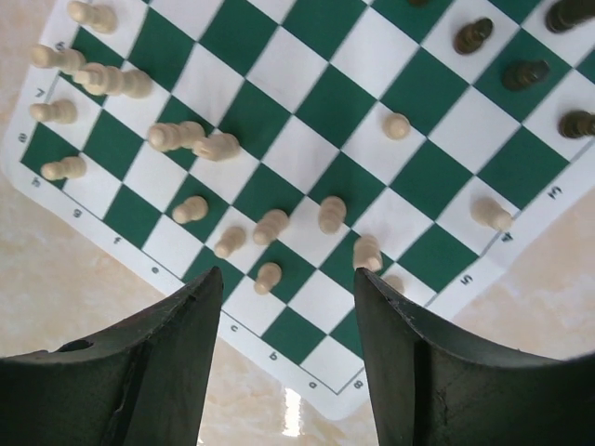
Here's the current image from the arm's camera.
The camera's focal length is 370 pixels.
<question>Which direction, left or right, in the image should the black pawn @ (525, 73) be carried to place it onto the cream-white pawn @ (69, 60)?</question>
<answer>Left</answer>
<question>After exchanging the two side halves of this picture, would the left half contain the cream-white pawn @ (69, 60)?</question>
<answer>No</answer>
